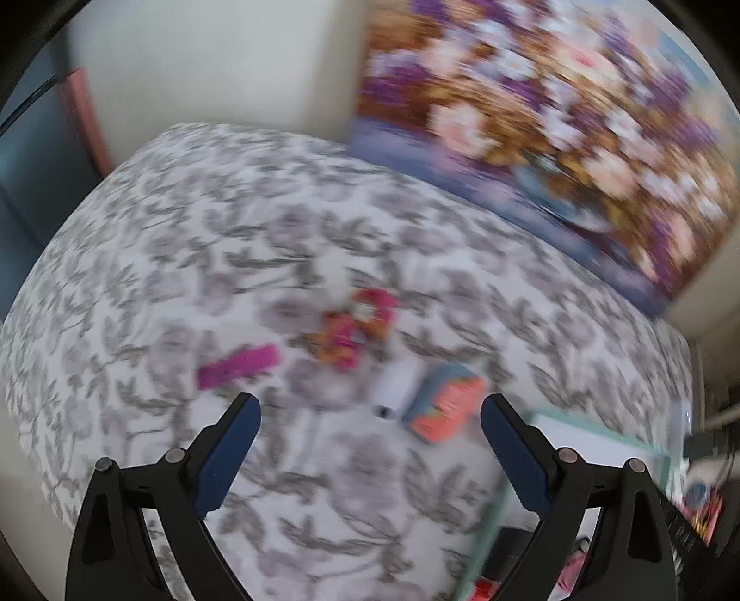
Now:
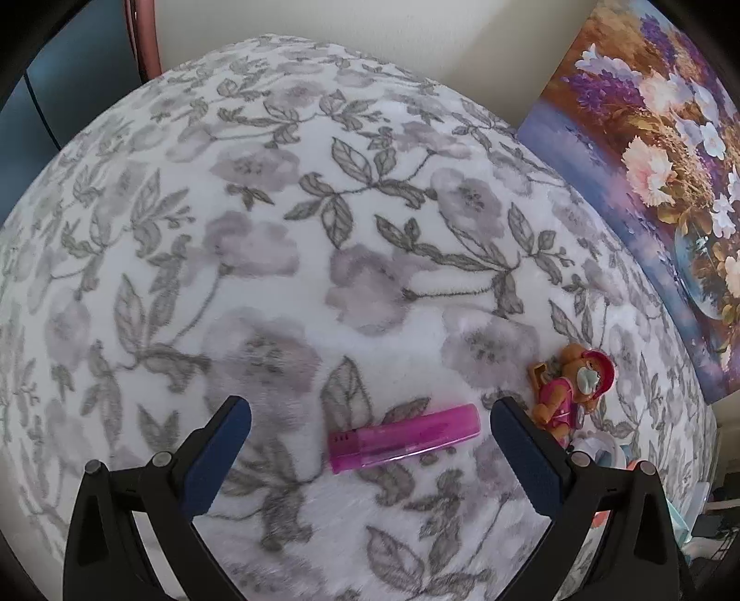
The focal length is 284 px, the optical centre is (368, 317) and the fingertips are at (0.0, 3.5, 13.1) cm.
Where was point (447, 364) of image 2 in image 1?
[260, 324]
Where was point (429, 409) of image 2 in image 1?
[246, 349]
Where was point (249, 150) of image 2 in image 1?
[161, 232]
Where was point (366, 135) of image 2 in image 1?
[229, 200]
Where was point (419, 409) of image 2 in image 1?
[242, 350]
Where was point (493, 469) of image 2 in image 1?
[301, 386]
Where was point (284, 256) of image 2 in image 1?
[179, 287]
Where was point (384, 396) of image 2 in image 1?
[225, 346]
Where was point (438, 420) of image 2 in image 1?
[250, 355]
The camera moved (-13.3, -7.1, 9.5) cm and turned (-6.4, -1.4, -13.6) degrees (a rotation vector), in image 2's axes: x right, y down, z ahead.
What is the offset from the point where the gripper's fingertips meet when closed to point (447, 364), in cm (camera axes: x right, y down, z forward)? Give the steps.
Match in image 1: (260, 324)
Lens distortion: small
Corrected for the turn = (260, 324) rotated by (6.4, 1.4, 13.6) degrees = (272, 268)
Parallax in x = 272 - 447 = -175 px
Pixels from centre = 272 - 368 = -96 px
Depth = (focal length * move right - pixels from centre * move ahead) / parallax = (284 * (-13.3) - (-96) * 9.5) / (-175) = (-3777.2 - (-912)) / (-175) = -2865.2 / (-175) = 16.4 cm
Right of the camera: about 4.7 cm
Down from the camera: about 2.8 cm
From the fingertips = (right, down, depth) - fingertips = (4.7, 2.8, 16.4) - (0.0, 3.5, 13.1) = (4.7, -0.7, 3.3) cm
Between the fingers? no
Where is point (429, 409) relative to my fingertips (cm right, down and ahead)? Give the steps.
Match in image 1: (246, 349)
Lens distortion: too large to triangulate
Estimated depth: about 14.5 cm
Right of the camera: about 3.3 cm
Down from the camera: about 5.0 cm
From the fingertips = (right, down, depth) - fingertips = (3.3, 5.0, 14.5) - (0.0, 3.5, 13.1) = (3.3, 1.5, 1.4) cm
Between the fingers? maybe
